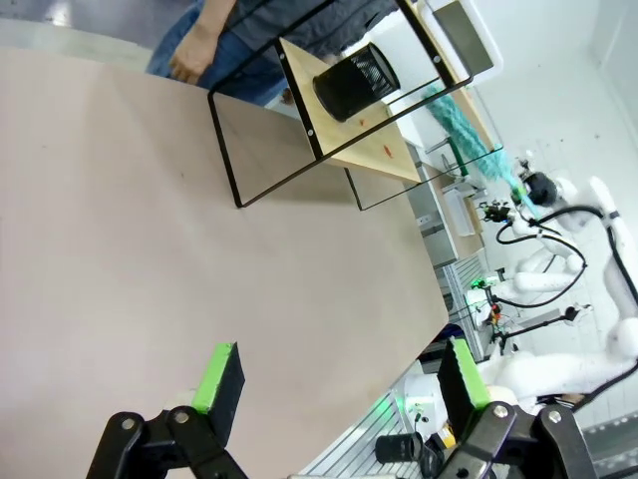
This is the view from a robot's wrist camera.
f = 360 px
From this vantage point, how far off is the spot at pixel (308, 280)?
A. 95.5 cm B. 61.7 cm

B. 61.7 cm

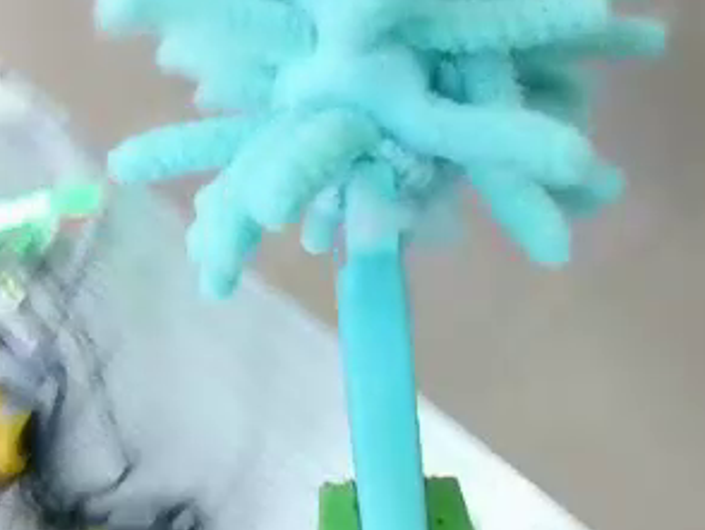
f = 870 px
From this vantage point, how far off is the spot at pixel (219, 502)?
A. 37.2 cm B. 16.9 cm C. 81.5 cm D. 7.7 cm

C. 81.5 cm

